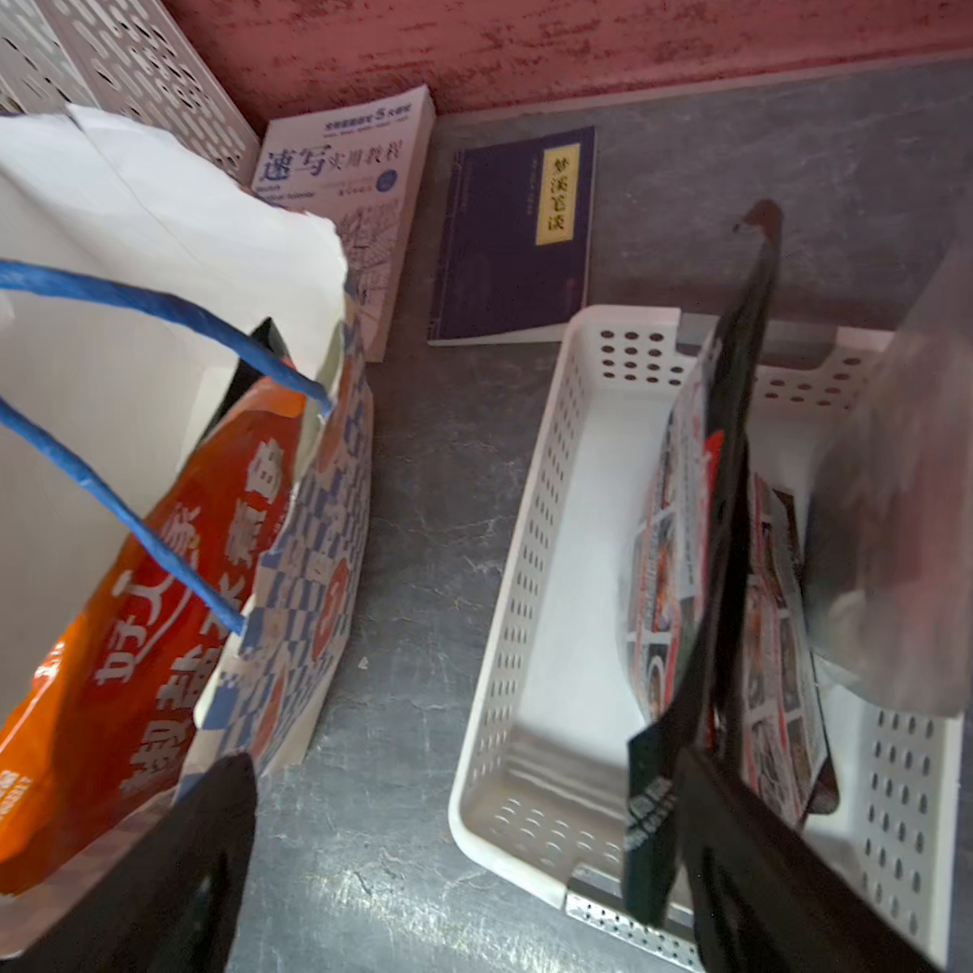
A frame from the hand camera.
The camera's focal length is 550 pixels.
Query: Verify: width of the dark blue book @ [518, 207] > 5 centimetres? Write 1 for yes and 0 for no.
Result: 1
